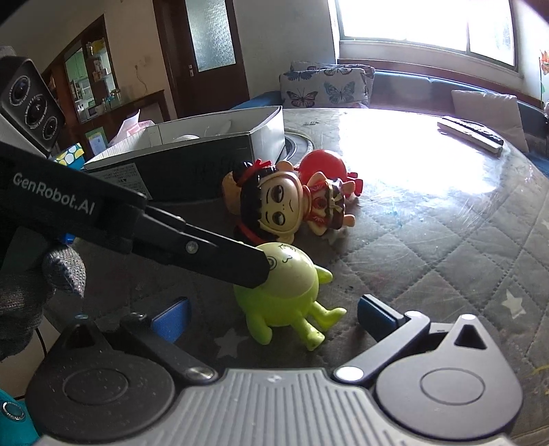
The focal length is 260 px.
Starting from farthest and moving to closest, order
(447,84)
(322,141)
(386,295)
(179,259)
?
(447,84), (322,141), (386,295), (179,259)

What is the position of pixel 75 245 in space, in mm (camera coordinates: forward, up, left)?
(252, -10, 253)

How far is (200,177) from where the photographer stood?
0.263 m

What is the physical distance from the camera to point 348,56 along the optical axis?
6.193ft

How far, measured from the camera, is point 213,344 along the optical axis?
0.140 metres

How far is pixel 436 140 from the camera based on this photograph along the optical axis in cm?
34.9

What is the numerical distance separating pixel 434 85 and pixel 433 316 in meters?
1.962

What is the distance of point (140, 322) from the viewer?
0.079 m

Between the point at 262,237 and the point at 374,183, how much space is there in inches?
5.70

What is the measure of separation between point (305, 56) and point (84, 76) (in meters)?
3.641

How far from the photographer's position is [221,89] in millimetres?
2122

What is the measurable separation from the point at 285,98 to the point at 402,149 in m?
1.490

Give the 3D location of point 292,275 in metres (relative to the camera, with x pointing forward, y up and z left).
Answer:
(0.120, -0.018, -0.009)

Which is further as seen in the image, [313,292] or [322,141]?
[322,141]

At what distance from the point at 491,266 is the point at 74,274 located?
0.869 ft

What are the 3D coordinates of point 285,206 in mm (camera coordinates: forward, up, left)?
(179, 22, -8)

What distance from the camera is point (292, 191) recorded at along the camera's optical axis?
17.9 cm

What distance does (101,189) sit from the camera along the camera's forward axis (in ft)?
0.200

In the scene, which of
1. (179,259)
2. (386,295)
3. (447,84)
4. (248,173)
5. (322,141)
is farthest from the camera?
(447,84)

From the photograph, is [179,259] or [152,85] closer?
[179,259]

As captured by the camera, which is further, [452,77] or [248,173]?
[452,77]

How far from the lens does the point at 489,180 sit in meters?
0.239

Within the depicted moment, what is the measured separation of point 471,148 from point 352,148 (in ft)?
0.762
